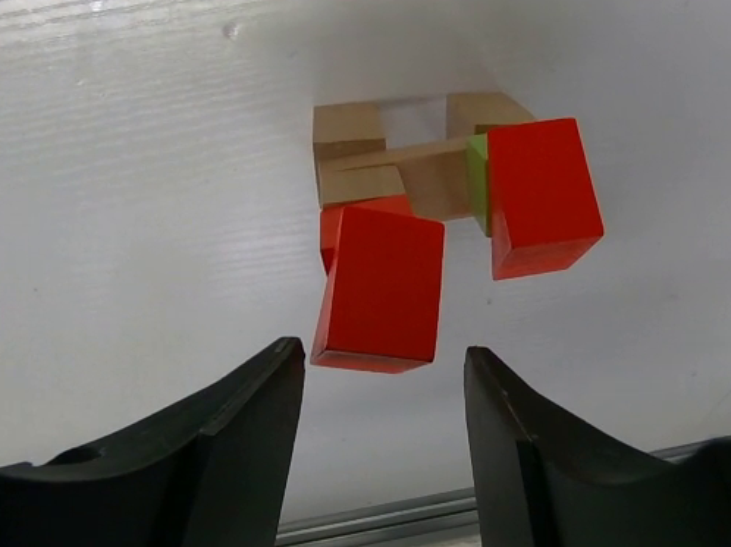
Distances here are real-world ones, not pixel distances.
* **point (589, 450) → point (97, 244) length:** 23.8 cm
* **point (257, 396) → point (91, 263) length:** 18.7 cm
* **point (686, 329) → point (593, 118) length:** 13.9 cm
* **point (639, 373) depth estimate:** 31.9 cm
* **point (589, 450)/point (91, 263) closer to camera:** Point (589, 450)
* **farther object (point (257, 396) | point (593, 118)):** Point (593, 118)
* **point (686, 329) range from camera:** 30.5 cm
